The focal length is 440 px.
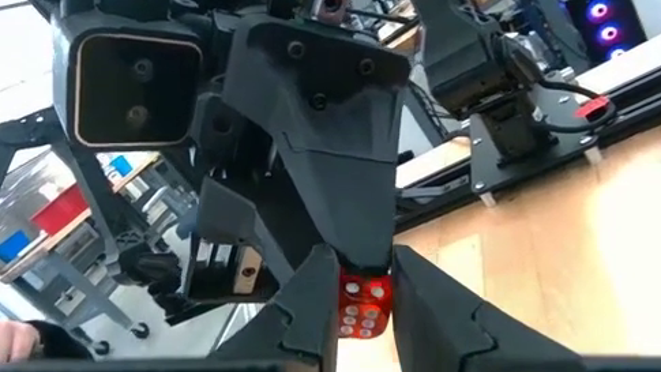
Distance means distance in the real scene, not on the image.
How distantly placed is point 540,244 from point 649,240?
0.265 ft

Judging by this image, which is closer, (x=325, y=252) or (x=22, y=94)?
(x=325, y=252)

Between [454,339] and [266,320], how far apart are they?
0.028m

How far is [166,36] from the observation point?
15.9 cm

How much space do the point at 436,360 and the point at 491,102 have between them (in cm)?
40.2

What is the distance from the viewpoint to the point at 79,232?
130.73 inches

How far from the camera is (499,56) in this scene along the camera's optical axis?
40.2 centimetres

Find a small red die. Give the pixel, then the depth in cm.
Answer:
(365, 305), 10.6 cm

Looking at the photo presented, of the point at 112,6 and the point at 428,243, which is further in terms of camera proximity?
the point at 428,243

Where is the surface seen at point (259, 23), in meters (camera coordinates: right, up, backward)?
(-0.023, 0.052, -0.143)

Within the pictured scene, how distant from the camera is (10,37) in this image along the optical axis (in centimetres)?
369.1

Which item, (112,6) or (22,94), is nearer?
(112,6)

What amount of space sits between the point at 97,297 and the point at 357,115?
358.1 centimetres

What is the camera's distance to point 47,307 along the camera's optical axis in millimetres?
3281

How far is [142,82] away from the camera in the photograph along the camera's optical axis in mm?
162

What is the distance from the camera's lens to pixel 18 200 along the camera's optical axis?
3428 millimetres

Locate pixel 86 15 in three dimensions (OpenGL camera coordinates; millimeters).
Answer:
(-87, 61, -156)

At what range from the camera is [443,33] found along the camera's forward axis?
1.357 feet
